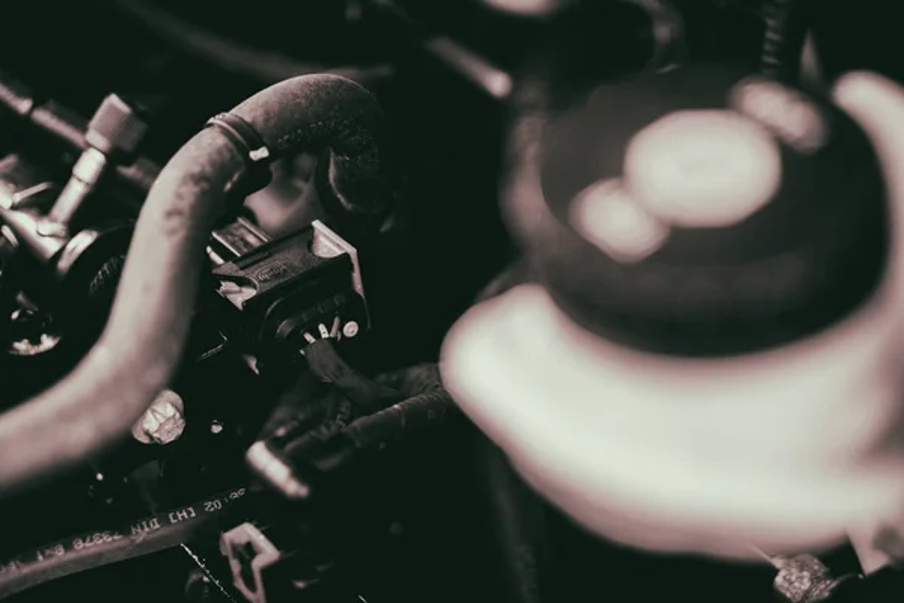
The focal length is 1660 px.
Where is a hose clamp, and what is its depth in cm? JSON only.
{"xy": [246, 151], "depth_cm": 41.4}
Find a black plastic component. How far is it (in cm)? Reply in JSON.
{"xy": [701, 263], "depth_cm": 28.6}
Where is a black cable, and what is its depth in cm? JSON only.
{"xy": [401, 421], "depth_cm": 43.8}
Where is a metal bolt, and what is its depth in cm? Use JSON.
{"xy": [161, 419], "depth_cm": 46.1}
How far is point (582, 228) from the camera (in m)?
0.295
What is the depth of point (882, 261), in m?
0.293
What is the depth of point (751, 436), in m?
0.288
